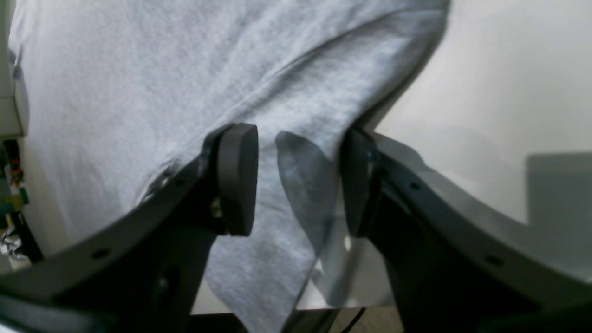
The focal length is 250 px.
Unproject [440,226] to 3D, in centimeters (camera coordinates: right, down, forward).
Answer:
(3.4, 1.4, 6.0)

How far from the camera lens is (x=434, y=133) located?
3.75 inches

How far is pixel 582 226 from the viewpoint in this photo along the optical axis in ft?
0.260

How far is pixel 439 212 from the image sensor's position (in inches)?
2.58

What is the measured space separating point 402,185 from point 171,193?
6.8 centimetres

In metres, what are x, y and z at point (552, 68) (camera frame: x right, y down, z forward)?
(0.076, -0.029, 0.074)

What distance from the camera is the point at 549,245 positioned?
0.279 ft

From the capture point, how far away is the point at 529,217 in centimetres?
8.6

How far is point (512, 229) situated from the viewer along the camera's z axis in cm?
8.9

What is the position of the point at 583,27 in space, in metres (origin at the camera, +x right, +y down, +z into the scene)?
(0.080, -0.039, 0.069)

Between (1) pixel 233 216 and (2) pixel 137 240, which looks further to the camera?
(1) pixel 233 216

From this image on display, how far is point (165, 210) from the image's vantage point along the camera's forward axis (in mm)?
67

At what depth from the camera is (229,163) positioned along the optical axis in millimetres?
83

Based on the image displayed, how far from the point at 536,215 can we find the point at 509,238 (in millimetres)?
12

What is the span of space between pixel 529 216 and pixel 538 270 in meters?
0.049

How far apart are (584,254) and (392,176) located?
0.225 ft

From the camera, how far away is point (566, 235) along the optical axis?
8.2 centimetres

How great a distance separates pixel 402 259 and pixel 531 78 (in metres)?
0.068

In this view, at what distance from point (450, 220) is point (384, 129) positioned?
0.047 metres

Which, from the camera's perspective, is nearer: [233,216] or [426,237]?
[426,237]
